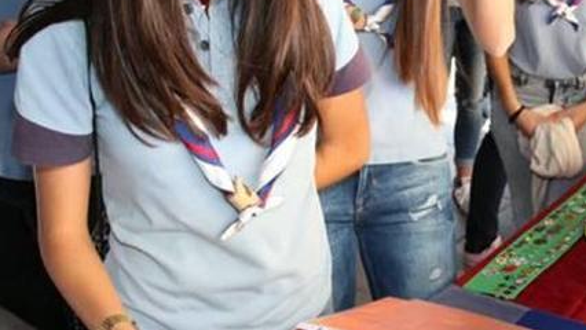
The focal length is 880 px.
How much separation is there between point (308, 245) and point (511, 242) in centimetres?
45

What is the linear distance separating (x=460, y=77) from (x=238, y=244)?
247cm

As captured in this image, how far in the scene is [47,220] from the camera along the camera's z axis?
1017 mm

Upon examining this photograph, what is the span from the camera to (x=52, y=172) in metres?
0.99

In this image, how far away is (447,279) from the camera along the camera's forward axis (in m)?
1.44

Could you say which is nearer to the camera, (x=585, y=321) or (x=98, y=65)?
(x=98, y=65)

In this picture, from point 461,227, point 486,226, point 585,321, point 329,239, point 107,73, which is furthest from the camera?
point 461,227

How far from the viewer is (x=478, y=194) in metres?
2.64

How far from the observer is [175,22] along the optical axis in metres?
0.94

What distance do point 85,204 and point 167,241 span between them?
10cm

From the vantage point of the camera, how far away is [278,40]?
0.99 metres

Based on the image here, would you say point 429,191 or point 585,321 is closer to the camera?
point 585,321

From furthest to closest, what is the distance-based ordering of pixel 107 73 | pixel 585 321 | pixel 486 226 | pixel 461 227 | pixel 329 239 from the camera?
pixel 461 227
pixel 486 226
pixel 329 239
pixel 585 321
pixel 107 73

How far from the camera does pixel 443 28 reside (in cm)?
158

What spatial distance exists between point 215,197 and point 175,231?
2.6 inches

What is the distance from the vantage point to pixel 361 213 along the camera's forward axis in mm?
1403

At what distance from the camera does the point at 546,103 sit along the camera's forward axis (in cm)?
206

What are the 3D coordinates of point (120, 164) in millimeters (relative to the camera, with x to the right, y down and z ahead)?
(-190, -1, 1004)

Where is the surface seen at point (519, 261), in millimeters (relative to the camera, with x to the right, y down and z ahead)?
(351, 151, 1334)

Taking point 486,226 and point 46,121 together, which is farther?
point 486,226

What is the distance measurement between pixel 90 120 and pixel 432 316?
0.44 meters

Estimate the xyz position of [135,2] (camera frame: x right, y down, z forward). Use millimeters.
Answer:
(-157, -164, 908)

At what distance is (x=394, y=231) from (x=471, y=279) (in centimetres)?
18
